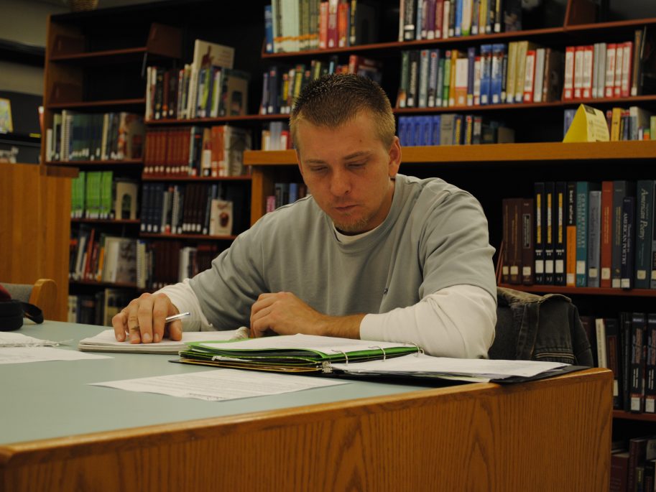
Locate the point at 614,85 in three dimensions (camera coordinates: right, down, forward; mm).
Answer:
(1339, -752, 3992)

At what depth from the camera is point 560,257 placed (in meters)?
2.60

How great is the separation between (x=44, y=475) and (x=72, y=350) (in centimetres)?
83

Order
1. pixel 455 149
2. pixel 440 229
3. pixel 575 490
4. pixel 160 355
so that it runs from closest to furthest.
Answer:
pixel 575 490 < pixel 160 355 < pixel 440 229 < pixel 455 149

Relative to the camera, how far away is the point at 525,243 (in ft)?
8.72

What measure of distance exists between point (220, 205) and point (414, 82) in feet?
4.62

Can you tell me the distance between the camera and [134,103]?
229 inches

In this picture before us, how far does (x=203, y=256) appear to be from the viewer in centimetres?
521

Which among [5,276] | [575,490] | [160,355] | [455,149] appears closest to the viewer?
[575,490]

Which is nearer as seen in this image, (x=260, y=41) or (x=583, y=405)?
(x=583, y=405)

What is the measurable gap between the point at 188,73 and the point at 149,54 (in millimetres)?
510

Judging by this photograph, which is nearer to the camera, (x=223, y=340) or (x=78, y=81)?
(x=223, y=340)

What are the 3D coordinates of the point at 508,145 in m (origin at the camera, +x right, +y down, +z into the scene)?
(0.49, -0.28, 2.34)

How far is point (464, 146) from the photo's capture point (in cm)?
237

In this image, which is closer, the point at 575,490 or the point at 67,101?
the point at 575,490

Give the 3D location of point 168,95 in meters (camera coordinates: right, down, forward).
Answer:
(-1.01, -0.96, 5.41)

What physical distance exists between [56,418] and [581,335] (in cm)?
111

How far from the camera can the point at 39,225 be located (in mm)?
3295

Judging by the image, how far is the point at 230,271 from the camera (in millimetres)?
1897

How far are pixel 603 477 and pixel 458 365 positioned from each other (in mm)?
270

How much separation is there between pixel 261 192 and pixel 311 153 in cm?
116

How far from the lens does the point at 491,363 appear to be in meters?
1.07

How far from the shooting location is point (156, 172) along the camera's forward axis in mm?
5488
